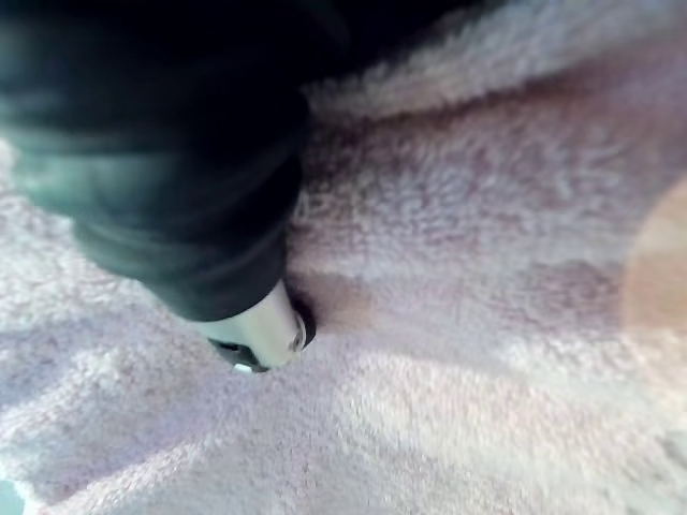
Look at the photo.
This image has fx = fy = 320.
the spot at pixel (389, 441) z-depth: 12 cm.
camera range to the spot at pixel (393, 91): 8 cm.
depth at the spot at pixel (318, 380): 12 cm.
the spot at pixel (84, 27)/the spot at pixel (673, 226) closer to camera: The spot at pixel (84, 27).
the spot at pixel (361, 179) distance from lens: 9 cm.
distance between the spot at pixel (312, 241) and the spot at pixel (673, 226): 9 cm.
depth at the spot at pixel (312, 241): 10 cm.
